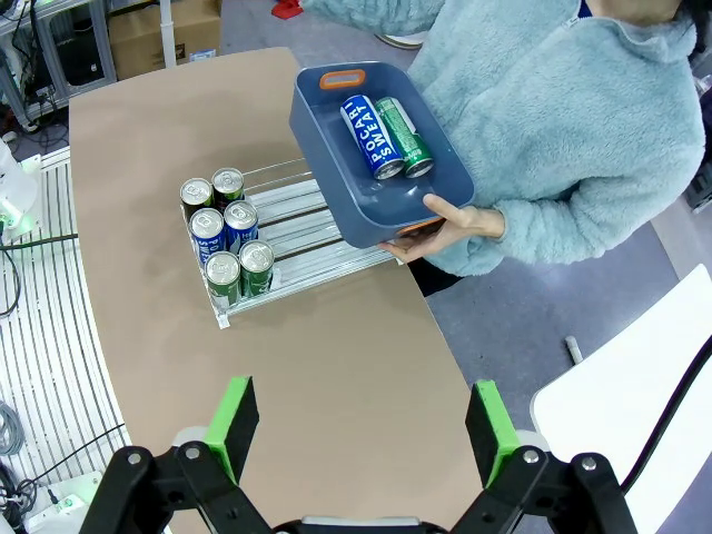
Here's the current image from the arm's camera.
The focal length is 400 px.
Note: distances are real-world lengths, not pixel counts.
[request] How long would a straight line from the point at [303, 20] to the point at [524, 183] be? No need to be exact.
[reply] ~2347 mm.
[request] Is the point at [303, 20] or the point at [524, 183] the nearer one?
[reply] The point at [524, 183].
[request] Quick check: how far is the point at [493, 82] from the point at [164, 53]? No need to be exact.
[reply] ~1855 mm.
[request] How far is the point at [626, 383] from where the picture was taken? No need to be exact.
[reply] ~827 mm.
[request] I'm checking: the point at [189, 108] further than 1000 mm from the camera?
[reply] No.
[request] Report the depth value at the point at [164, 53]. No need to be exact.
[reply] ~1674 mm.
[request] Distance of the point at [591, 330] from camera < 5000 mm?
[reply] Yes.
